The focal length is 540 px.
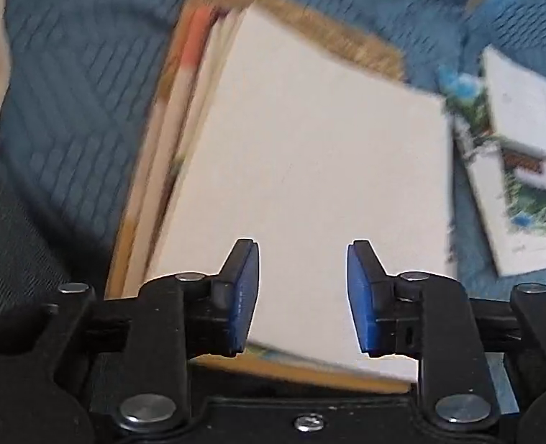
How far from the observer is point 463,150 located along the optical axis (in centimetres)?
43.9

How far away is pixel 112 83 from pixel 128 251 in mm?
112

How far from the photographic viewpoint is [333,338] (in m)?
0.278

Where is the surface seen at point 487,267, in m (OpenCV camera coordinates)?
(0.173, 0.042, 0.407)

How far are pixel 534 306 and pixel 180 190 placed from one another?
0.208 meters

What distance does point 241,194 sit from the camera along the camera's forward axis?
0.930 feet

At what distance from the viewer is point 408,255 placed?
1.043 feet

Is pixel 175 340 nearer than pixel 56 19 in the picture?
Yes

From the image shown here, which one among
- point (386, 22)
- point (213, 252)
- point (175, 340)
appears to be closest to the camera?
point (175, 340)

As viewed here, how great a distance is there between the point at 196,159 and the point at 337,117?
10.7cm

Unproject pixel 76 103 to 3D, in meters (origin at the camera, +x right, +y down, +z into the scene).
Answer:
(-0.122, -0.068, 0.305)

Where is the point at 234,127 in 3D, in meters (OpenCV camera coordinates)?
(-0.022, -0.053, 0.295)

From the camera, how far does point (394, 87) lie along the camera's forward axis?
0.373 m

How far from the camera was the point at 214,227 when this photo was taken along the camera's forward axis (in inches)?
10.61

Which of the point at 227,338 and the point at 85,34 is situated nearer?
the point at 227,338

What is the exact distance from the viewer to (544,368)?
0.071 m

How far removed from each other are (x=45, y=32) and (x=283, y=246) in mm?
204

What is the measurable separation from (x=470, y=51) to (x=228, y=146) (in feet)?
1.115

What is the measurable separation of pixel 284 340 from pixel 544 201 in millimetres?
330

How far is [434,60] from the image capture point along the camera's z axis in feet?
1.530

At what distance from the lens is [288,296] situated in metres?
0.276

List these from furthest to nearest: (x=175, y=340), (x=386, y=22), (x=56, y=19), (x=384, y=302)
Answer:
1. (x=386, y=22)
2. (x=56, y=19)
3. (x=384, y=302)
4. (x=175, y=340)

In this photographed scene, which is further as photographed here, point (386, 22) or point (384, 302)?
point (386, 22)
